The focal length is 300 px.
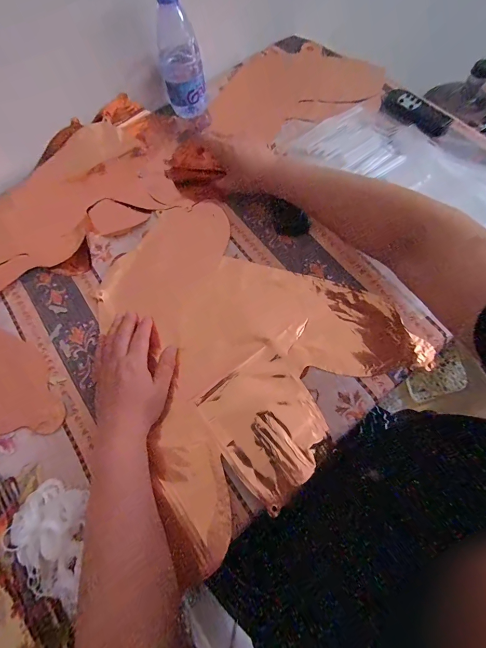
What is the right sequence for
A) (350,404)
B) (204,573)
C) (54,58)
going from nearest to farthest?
(204,573), (350,404), (54,58)

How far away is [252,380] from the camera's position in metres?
0.362

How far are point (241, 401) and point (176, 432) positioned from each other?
0.083 metres

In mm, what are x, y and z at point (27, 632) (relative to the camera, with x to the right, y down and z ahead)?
(-198, 283, 273)

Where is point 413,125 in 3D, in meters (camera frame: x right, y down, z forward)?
(0.275, -0.320, 0.480)

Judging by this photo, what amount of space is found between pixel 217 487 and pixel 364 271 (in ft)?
1.059

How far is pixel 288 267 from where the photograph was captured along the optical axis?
0.417m

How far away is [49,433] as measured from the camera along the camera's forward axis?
1.163 feet

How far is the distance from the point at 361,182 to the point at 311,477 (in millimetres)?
355

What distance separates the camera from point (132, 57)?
63.2 centimetres

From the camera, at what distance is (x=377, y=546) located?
11.04 inches

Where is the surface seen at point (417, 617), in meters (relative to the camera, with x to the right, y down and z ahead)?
(0.144, 0.242, 0.246)

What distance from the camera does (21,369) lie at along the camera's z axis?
38.3 centimetres

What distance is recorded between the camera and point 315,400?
13.86 inches

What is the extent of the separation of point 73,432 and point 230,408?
0.188 metres

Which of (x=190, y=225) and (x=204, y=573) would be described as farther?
(x=190, y=225)

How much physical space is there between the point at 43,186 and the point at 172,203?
0.206m

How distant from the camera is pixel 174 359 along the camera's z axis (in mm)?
380

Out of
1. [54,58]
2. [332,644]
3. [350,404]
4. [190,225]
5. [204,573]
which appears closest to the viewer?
[332,644]

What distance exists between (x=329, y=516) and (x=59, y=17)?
919mm

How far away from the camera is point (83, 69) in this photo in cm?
61.4

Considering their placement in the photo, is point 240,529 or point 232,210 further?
point 232,210

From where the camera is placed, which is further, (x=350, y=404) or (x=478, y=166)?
(x=478, y=166)
